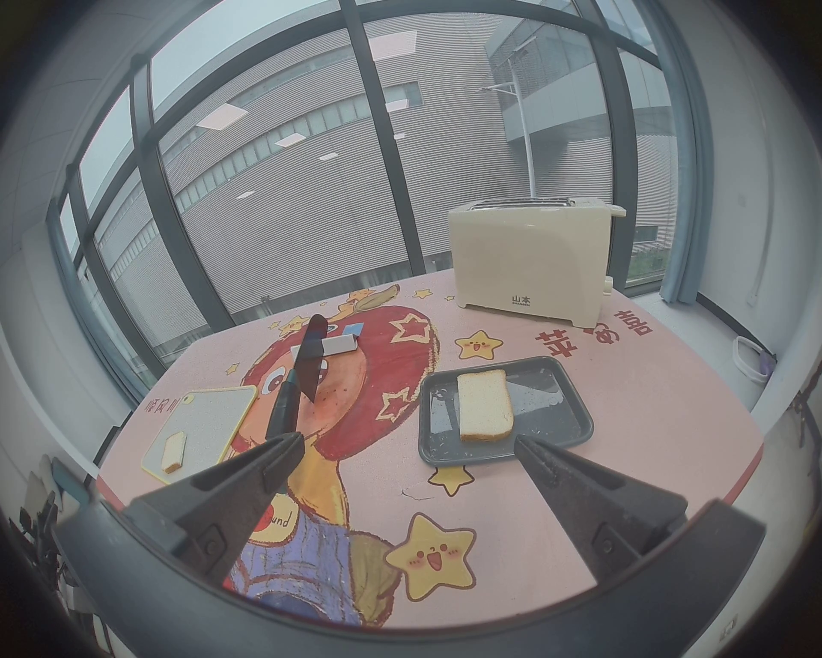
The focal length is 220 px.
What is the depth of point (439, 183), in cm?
102.2
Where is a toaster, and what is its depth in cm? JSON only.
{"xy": [535, 257], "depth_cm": 26.1}
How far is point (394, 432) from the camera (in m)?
0.22
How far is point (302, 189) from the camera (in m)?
1.03
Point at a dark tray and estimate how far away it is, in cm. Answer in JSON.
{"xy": [549, 410], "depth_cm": 19.2}
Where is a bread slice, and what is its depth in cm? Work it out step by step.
Location: (486, 412)
Edges: (459, 407), (511, 404)
Span in pixels = √((511 - 459)² + (407 - 404)²) = 52 px
Real span ≈ 5.0 cm
Depth = focal length · real span / span in pixels = 220 · 5.0 / 52 = 21.2 cm
